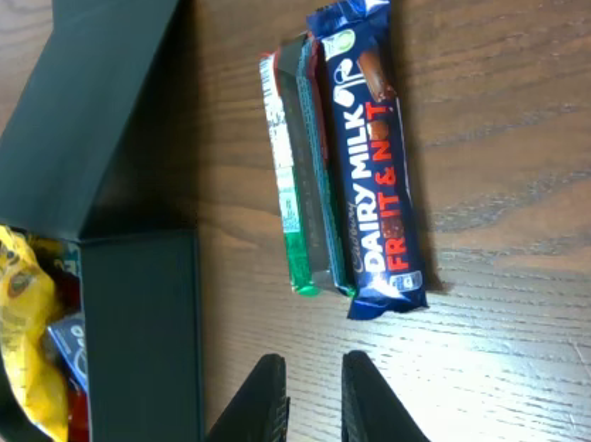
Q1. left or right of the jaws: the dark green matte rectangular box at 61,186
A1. left

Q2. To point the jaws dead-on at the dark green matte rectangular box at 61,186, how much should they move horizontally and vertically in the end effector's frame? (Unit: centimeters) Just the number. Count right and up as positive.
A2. (-15.3, -2.8)

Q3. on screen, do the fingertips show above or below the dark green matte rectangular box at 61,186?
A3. below

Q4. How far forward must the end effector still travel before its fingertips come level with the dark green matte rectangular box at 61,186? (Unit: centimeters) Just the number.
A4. 19.2

